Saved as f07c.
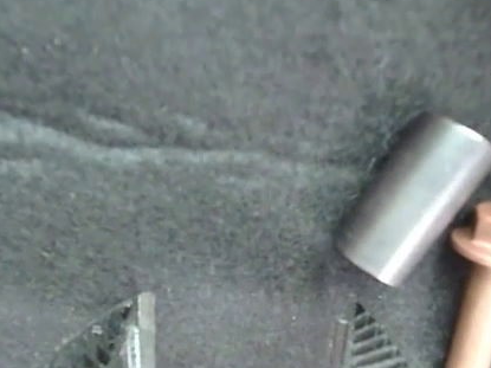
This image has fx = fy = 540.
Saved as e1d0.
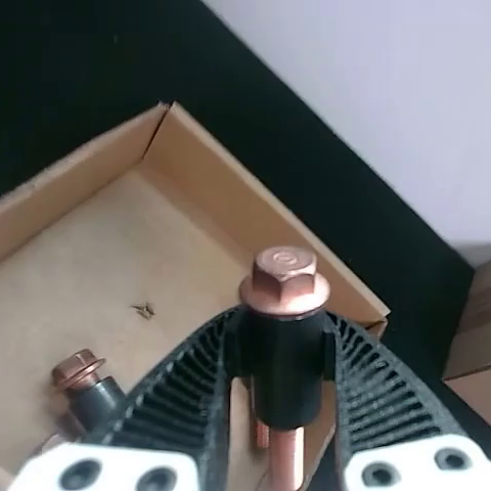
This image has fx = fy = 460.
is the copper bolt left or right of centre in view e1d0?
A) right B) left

B

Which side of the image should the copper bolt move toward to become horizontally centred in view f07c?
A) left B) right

A

